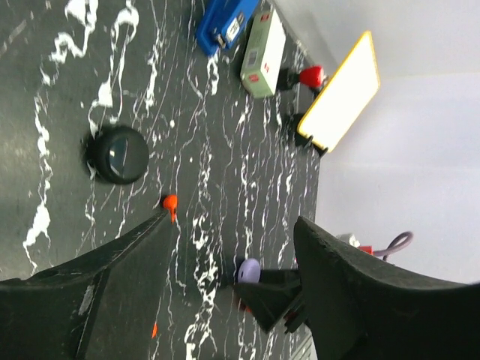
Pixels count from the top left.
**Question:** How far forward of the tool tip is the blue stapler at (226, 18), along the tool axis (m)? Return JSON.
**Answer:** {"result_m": 0.261}

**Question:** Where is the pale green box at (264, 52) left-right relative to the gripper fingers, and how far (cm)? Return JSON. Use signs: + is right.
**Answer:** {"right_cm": 4.0}

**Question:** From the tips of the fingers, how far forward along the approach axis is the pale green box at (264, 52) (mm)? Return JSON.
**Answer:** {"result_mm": 307}

